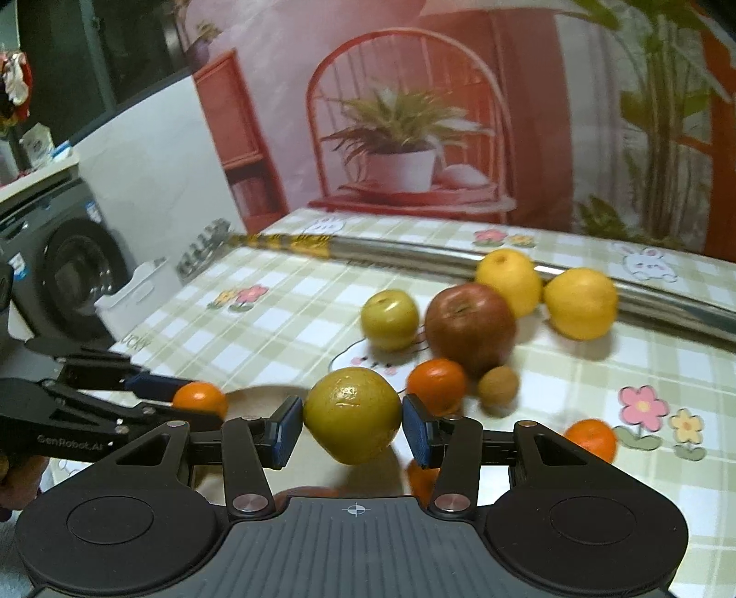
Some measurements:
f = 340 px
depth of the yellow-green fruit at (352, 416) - 13.3 cm
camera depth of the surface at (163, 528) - 4.3 cm
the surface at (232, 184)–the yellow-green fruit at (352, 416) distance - 92.6 cm
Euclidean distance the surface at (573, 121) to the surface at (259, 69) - 65.5 cm
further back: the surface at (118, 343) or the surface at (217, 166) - the surface at (217, 166)
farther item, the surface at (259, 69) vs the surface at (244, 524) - the surface at (259, 69)
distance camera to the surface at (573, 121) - 41.0 cm
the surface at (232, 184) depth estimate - 87.8 cm
